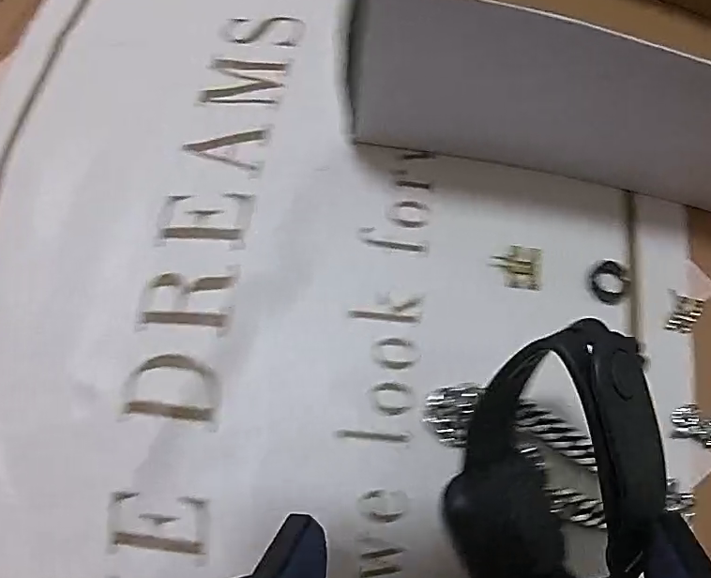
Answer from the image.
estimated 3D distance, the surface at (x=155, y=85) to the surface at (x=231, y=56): 29 millimetres
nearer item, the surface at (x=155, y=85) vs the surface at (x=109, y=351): the surface at (x=109, y=351)
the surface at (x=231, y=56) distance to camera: 197 millimetres
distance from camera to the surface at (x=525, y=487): 117 millimetres
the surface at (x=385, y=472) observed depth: 152 millimetres
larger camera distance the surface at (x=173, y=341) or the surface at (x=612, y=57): the surface at (x=173, y=341)
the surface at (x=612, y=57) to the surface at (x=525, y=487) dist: 106 millimetres
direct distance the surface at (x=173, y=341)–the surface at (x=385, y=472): 72 millimetres
